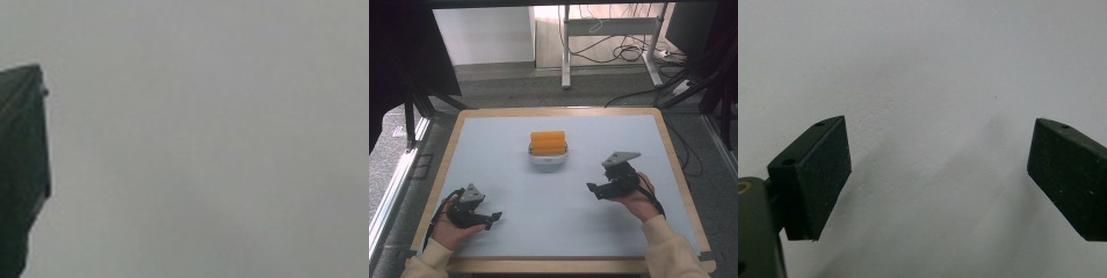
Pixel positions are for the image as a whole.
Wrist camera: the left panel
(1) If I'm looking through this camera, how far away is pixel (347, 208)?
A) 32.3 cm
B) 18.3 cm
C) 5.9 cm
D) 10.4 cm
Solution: B
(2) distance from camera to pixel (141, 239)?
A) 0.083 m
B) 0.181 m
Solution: B
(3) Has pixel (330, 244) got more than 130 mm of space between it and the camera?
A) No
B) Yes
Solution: B
